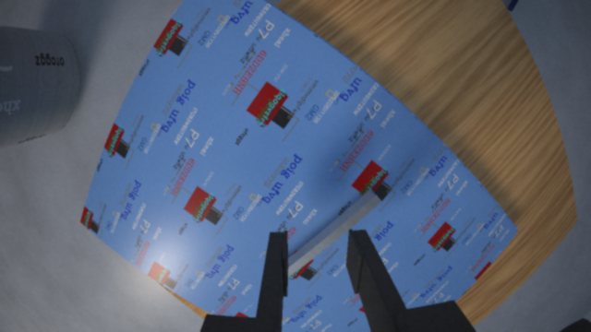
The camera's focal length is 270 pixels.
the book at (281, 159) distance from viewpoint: 12 cm
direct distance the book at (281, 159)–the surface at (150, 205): 8 cm
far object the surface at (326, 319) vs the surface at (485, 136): the surface at (326, 319)
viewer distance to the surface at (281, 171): 13 cm
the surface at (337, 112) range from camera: 12 cm
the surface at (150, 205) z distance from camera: 13 cm
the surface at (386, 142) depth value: 12 cm
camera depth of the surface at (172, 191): 13 cm
